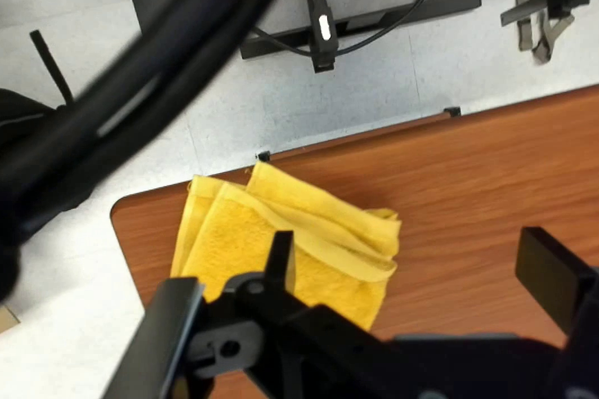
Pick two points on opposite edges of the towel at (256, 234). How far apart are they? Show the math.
Real size ≈ 18.1 cm
Edge pixels: (181, 221), (393, 260)
Size in pixels = √((393 − 181)² + (260 − 221)²) = 216 px
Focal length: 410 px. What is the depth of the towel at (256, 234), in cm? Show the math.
Distance from the camera = focal length × real size ÷ size in pixels = 410 × 18.1 ÷ 216 = 34.4 cm
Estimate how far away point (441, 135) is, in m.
0.348
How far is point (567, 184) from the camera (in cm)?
36.1
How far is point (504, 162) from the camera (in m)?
0.355
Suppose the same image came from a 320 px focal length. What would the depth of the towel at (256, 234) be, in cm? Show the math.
Distance from the camera = focal length × real size ÷ size in pixels = 320 × 18.1 ÷ 216 = 26.8 cm
